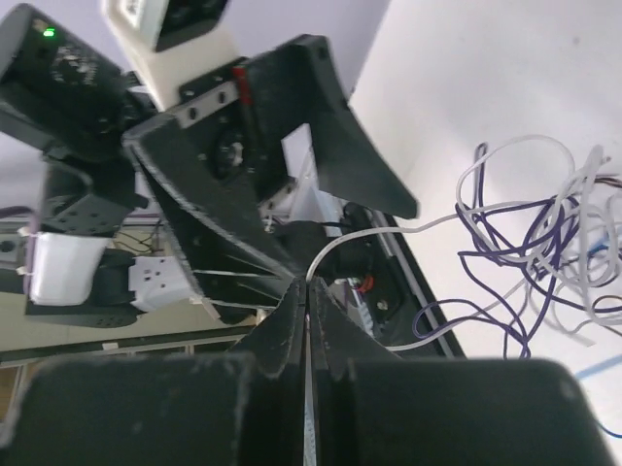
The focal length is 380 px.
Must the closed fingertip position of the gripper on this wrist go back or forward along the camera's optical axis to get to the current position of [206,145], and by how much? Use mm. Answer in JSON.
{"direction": "forward", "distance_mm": 47}

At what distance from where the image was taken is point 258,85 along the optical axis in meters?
0.203

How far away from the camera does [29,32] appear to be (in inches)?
6.95

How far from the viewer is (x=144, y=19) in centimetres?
16.4

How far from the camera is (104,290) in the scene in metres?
0.458

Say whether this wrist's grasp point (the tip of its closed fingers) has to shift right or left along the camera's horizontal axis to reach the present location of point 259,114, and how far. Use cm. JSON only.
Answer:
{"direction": "left", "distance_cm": 2.8}

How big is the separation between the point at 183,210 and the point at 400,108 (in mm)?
399

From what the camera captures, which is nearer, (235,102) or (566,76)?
(235,102)

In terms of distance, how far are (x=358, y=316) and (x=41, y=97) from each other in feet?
1.667

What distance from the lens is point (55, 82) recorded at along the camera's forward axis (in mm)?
191

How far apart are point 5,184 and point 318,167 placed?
2.248 ft

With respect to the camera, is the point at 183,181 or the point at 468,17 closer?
the point at 183,181

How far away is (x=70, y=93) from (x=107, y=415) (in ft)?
0.724

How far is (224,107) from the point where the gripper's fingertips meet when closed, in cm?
11.0

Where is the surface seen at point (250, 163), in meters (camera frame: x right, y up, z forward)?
(-0.036, 0.044, 0.222)

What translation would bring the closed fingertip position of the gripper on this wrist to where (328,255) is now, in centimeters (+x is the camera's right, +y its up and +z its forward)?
(2.3, -0.6, 36.7)

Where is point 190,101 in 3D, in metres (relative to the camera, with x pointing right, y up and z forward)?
(-0.059, 0.066, 0.183)

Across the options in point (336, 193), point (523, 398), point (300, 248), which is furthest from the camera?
point (300, 248)

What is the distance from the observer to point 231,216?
0.174m

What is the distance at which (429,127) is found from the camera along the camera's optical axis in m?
0.449

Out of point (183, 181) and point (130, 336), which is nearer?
point (183, 181)

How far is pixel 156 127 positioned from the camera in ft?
0.506

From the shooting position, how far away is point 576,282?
0.957ft

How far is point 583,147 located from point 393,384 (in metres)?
0.335

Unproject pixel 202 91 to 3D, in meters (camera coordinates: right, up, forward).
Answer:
(-0.055, 0.073, 0.189)

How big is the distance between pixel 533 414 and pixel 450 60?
46.0cm

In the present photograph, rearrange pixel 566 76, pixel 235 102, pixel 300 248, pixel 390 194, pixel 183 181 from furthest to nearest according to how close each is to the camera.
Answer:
pixel 300 248 → pixel 566 76 → pixel 390 194 → pixel 235 102 → pixel 183 181
